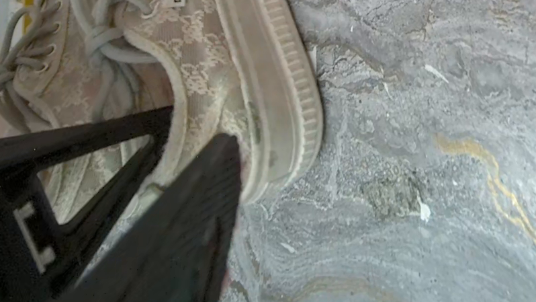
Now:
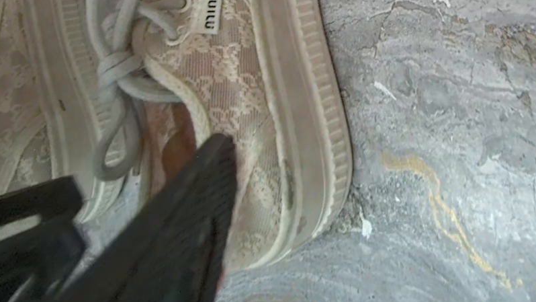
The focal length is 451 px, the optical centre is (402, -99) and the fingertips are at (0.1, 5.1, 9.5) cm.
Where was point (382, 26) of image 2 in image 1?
[430, 8]
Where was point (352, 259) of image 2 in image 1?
[412, 243]
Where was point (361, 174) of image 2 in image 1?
[416, 158]
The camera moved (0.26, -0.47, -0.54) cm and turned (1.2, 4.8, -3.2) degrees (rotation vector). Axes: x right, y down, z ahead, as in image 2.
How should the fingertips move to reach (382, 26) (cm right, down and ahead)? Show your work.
Match in image 1: (430, 8)
Lens distortion: small
With the camera's turn undone = (430, 8) rotated by (-1.2, -4.8, 3.2) degrees = (386, 18)
Parallax in y = 18 - 26 = -8 px, too small to triangulate
Depth: about 23.1 cm
Right of the camera: about -1.0 cm
Down from the camera: about 6.0 cm
Offset = (right, down, depth) - fingertips = (-1.0, 6.0, 23.1) - (0.1, 5.1, 9.5) = (-1.1, 0.9, 13.6) cm
Between the fingers? no
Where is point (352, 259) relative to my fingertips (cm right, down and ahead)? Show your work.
Match in image 1: (412, 243)
Lens distortion: small
With the camera's turn undone = (412, 243) rotated by (-1.2, -4.8, 3.2) degrees = (354, 258)
Parallax in x = 354 - 352 = 2 px, too small to triangulate
Depth: about 23.2 cm
Right of the camera: about -2.5 cm
Down from the camera: about 17.2 cm
Offset = (right, down, depth) - fingertips = (-2.5, 17.2, 23.2) - (0.1, 5.1, 9.5) = (-2.6, 12.1, 13.7) cm
Between the fingers? no
